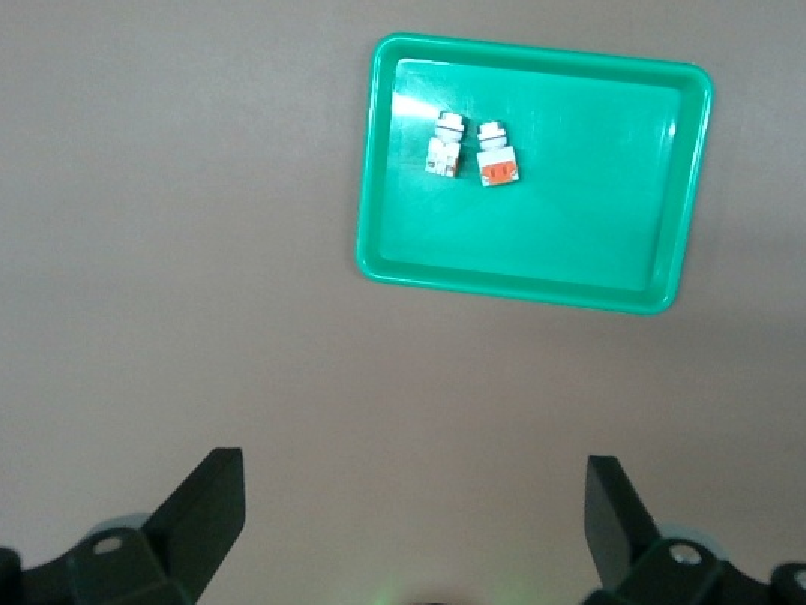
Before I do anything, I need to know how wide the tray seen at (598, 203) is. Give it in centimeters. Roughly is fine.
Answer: 34 cm
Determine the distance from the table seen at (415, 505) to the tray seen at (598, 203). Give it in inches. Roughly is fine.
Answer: 16 in
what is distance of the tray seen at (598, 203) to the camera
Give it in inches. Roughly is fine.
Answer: 24 in
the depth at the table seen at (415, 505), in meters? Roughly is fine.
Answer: 0.69 m
